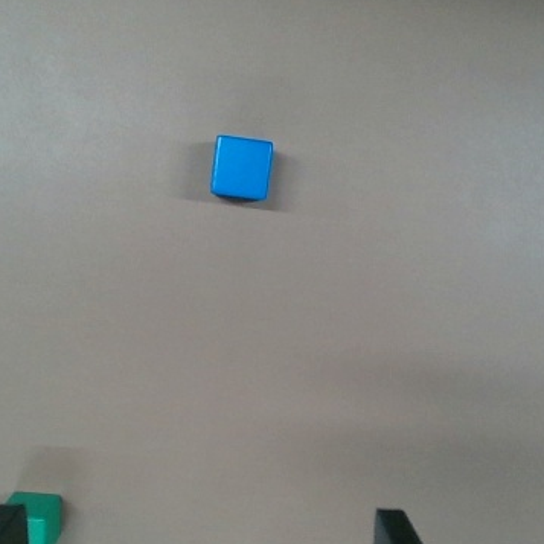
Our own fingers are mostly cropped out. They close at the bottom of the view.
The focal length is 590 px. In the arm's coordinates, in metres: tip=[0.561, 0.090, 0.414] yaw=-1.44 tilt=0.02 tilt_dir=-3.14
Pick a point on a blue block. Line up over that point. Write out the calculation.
Blue block: pixel (244, 160)
Going straight down, the gripper lands at: (232, 311)
Gap right in the picture: about 0.014 m
Gap up in the picture: about 0.137 m
Picture right, in the arm's axes = (cos(yaw), sin(yaw)) = (cos(-1.44), sin(-1.44)) = (0.130, -0.991)
Picture up, in the arm's axes = (-sin(yaw), cos(yaw)) = (0.991, 0.130)
Move = gap right * picture right + gap up * picture up = 0.014 * (0.130, -0.991) + 0.137 * (0.991, 0.130) = (0.138, 0.004) m
Target = tip + move = (0.561, 0.090) + (0.138, 0.004) = (0.699, 0.094) m
Distance to move = sqrt(0.138^2 + 0.004^2) = 0.138 m
Lined up to begin with (within 0.02 m)? 0.138 >= 0.02, so no
